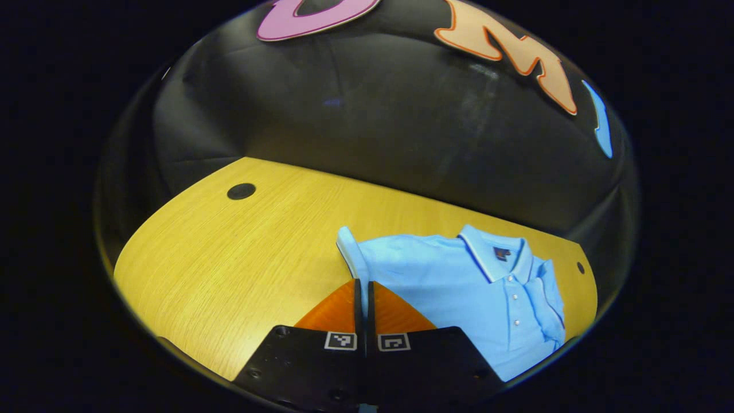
Operator: If I'm looking through this camera, how far away is the light blue polo shirt near x=459, y=287 (metres)? Answer in JSON.
Robot: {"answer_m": 0.176}
Operator: Depth of the spot at pixel x=306, y=115 from the viewer (metres)? Answer in JSON.
Robot: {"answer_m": 0.267}
Operator: Of the sleeve near x=347, y=247 and the spot at pixel x=307, y=310, which one is farther from the camera? Answer in JSON.
Robot: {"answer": "sleeve near x=347, y=247"}
Operator: What's the 3D distance the wooden table near x=229, y=258 to the sleeve near x=347, y=247 (metres)? Answer in JSON.
Robot: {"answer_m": 0.132}
